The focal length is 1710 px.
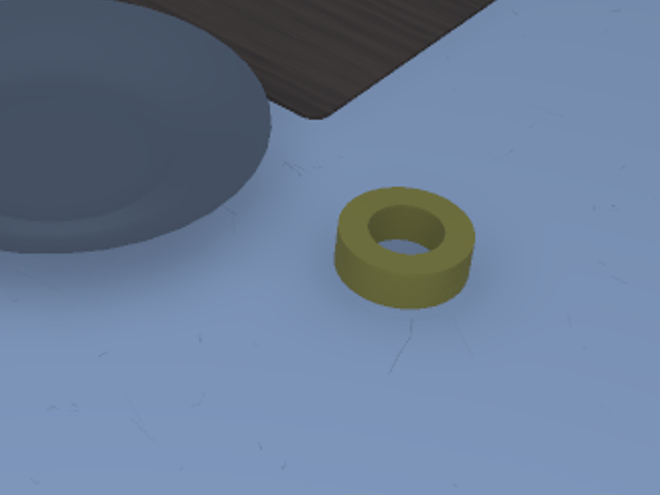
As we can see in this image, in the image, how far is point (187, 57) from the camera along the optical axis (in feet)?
2.629

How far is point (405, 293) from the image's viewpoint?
0.697 m

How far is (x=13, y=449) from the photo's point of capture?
62.4 centimetres

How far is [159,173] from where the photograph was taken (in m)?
0.751

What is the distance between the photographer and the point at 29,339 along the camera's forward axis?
0.669 metres

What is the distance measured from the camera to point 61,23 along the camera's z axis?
0.815 meters

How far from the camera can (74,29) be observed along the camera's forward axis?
0.814m
